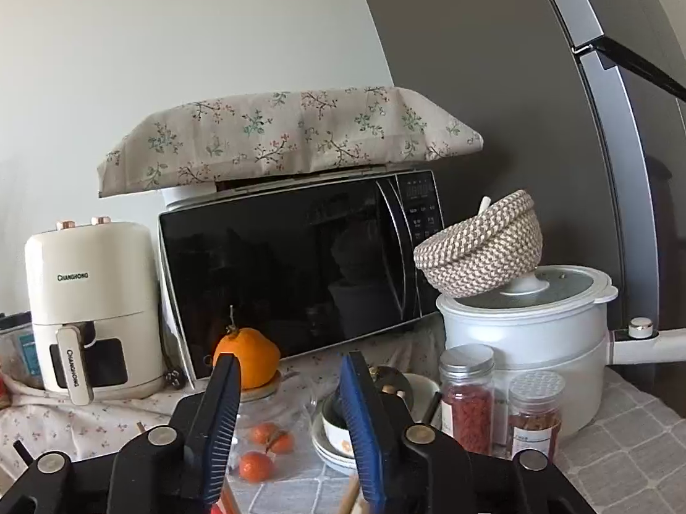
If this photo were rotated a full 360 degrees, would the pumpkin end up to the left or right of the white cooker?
left
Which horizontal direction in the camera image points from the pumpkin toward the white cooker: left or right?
right
